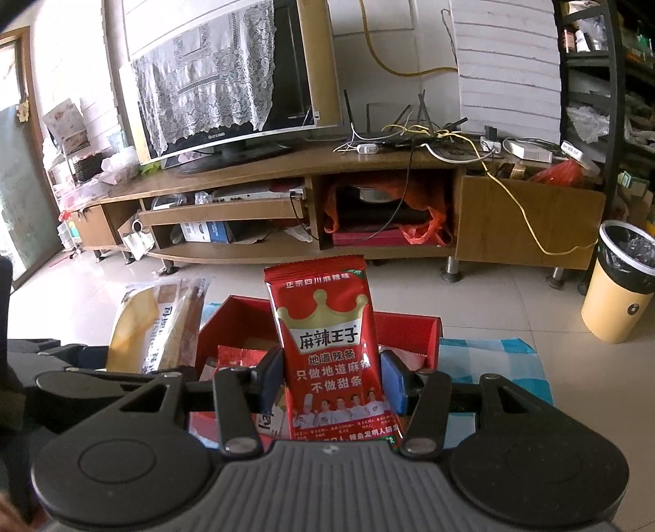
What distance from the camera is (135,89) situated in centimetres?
86.9

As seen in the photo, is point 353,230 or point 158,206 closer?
point 353,230

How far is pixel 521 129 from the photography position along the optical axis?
801 millimetres

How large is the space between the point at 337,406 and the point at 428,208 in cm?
76.7

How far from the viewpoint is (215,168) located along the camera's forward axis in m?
0.941

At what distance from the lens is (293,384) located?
0.137 m

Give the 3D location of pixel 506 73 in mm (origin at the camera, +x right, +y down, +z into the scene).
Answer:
(586, -705, 706)

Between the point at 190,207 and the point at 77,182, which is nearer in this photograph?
the point at 190,207

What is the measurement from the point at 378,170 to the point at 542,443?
0.851 m

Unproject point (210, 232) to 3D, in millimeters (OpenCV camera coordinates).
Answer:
(-436, -191, 1036)

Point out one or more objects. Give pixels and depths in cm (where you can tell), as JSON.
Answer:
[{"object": "red box", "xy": [409, 327], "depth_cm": 34.9}, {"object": "yellow bin", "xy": [622, 287]}]

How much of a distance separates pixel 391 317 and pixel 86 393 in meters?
0.309

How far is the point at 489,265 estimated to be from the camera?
94.4 cm

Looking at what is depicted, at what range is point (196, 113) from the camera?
2.969 ft

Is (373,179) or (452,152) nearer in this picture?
(452,152)

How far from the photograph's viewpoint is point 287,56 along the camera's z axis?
0.740 m

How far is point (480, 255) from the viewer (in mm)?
745

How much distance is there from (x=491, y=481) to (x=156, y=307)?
0.245 m
